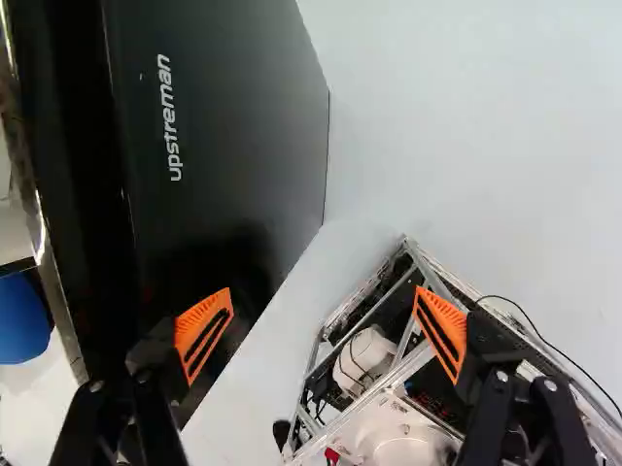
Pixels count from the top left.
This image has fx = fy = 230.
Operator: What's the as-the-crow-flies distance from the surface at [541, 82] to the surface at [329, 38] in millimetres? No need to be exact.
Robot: 664 mm
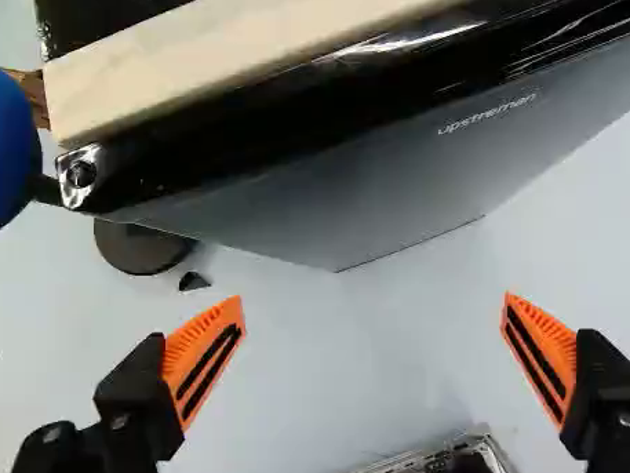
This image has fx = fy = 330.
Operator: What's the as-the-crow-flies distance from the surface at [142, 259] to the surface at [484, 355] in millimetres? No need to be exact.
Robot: 948 mm
